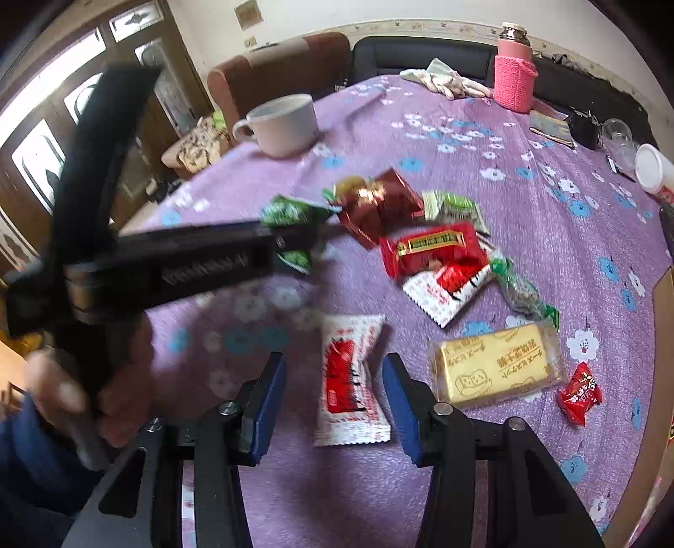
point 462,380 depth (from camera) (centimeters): 11
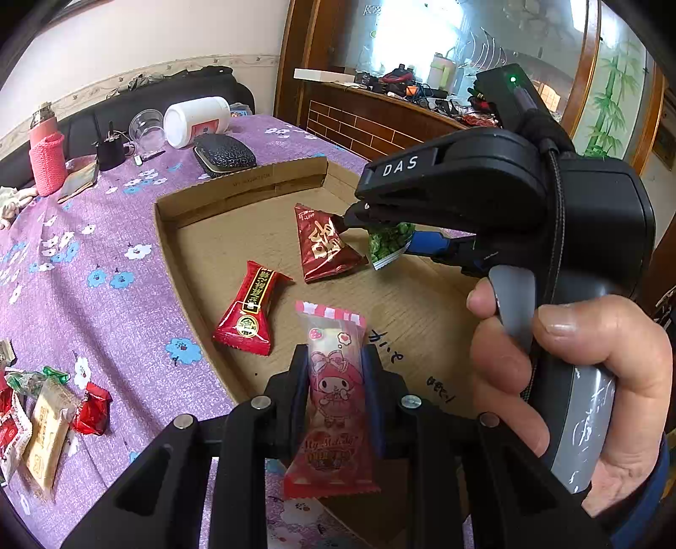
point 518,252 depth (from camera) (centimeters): 8
